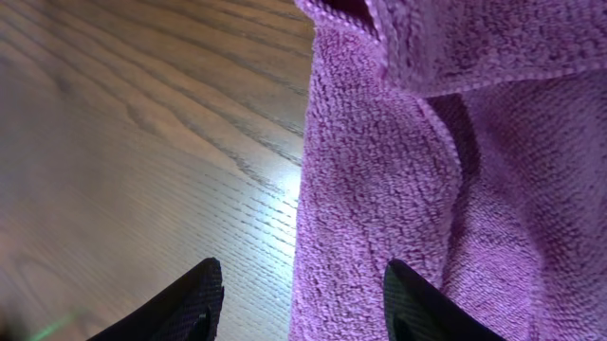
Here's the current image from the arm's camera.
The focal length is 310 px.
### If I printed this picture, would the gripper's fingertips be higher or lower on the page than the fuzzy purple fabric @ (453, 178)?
lower

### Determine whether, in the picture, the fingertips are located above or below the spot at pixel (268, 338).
above

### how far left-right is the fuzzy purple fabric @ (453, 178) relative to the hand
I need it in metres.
0.057 right

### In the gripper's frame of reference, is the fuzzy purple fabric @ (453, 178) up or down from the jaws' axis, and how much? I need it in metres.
0.021 up

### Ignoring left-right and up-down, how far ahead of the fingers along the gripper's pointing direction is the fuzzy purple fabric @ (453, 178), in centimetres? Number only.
3.0

